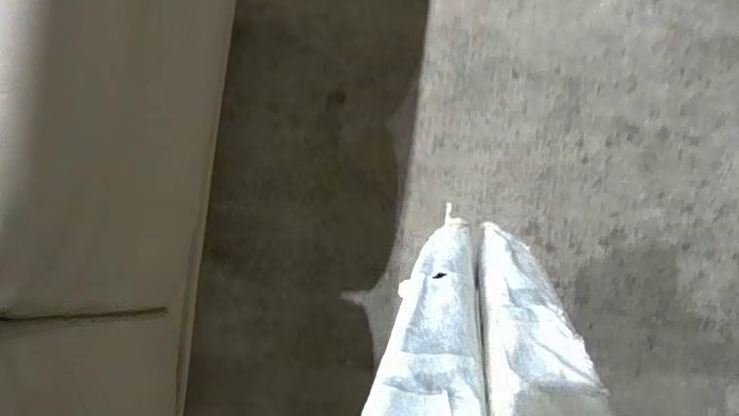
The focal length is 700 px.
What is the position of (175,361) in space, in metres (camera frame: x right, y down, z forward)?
(-0.118, 0.095, 0.423)

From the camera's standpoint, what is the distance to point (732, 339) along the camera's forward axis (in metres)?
0.58

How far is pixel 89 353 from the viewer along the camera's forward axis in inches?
11.64

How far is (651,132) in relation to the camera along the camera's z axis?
0.61 m

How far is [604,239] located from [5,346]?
49.0cm

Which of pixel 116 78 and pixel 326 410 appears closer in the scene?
pixel 116 78

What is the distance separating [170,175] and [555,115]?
1.227 feet

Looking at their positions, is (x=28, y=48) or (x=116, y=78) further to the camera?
(x=116, y=78)

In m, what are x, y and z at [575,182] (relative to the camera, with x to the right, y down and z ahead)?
(0.179, -0.021, 0.604)

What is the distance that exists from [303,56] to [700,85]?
34.9 centimetres

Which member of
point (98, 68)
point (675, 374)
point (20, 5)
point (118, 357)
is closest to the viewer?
point (20, 5)

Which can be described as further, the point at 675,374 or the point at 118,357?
the point at 675,374

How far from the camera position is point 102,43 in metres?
0.24

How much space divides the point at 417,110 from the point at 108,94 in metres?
0.39

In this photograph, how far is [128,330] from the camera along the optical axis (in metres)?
0.34

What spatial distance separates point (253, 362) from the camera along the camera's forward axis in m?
0.59

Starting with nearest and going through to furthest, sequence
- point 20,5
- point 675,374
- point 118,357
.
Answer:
point 20,5 < point 118,357 < point 675,374

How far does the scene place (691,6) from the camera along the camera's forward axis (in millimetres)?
620

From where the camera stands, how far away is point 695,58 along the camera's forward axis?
61.4cm

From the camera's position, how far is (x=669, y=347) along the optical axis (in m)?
0.58

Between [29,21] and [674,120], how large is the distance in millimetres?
541

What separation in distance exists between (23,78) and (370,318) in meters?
0.42

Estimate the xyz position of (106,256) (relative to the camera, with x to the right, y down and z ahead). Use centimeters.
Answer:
(-10.8, 2.1, 29.1)
